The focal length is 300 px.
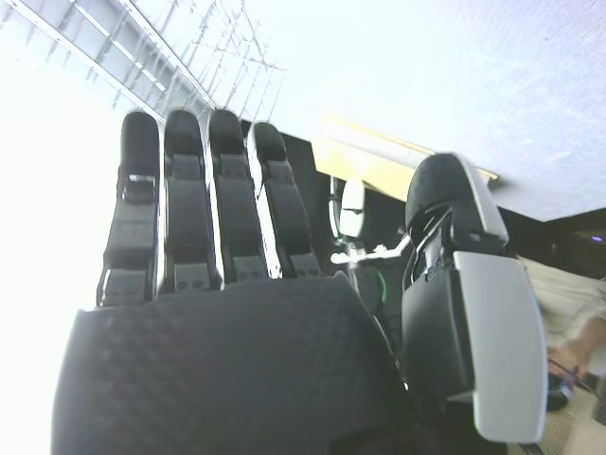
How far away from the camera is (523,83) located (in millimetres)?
211

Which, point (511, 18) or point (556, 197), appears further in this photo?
point (556, 197)

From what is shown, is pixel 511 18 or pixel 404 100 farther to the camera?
pixel 404 100

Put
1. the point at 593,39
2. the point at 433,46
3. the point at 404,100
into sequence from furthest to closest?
1. the point at 404,100
2. the point at 433,46
3. the point at 593,39

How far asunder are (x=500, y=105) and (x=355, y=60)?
0.130m

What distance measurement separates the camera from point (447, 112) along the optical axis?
286 mm

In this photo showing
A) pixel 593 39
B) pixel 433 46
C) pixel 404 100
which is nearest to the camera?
pixel 593 39

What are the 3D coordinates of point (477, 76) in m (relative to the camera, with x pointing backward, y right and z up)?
(-0.225, 0.133, 0.129)

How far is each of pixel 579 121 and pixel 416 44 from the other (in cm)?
14.1

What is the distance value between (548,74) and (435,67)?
0.258 feet

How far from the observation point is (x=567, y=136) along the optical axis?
243 millimetres

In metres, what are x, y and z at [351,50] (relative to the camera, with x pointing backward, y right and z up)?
(-0.256, 0.040, 0.167)

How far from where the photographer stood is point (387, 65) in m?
0.257

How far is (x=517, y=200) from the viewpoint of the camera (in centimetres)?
40.4

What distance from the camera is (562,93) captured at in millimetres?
202

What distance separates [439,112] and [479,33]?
105 millimetres

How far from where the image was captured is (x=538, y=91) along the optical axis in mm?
211

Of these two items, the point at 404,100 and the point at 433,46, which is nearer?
the point at 433,46

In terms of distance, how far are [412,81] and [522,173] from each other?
0.594ft

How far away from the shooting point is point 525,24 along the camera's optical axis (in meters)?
0.167

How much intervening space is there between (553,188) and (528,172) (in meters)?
0.040

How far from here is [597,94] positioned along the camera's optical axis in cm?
18.9

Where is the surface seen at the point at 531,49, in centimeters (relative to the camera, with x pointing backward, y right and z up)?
(-18.1, 14.4, 12.4)
